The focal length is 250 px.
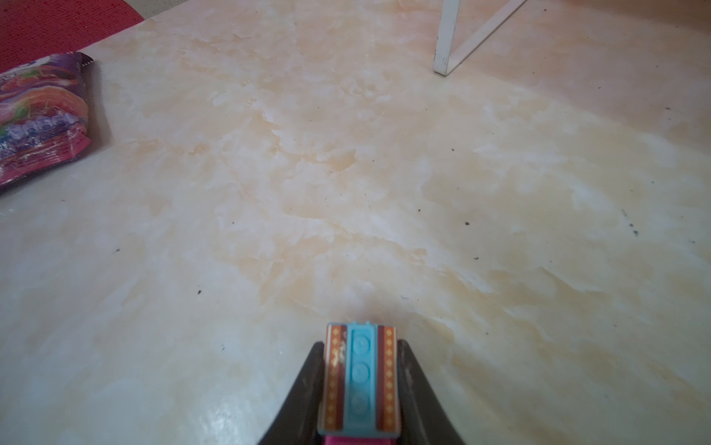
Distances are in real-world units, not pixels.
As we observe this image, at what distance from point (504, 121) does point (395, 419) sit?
0.177 m

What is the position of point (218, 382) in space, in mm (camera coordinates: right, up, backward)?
(-63, -71, -112)

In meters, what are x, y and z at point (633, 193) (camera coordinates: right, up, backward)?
(0.151, 0.011, -0.135)

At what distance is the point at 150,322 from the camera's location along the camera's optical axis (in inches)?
5.09

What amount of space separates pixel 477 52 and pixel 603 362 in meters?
0.216

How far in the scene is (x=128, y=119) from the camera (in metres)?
0.220

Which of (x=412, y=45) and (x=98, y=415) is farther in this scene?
(x=412, y=45)

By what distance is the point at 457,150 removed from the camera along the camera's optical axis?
0.163 meters

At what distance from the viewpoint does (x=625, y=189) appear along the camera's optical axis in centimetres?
13.7

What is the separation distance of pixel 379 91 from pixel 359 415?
0.646 ft

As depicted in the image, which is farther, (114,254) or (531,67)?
(531,67)

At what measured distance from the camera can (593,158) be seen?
5.84 inches

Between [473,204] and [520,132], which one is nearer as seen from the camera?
[473,204]

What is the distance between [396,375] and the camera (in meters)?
0.078

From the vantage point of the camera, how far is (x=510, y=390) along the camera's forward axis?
0.100 metres

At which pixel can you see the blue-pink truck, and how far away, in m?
(360, 376), 0.077 m

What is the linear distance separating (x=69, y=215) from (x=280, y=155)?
5.89 inches

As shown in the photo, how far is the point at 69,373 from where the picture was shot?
0.121 meters
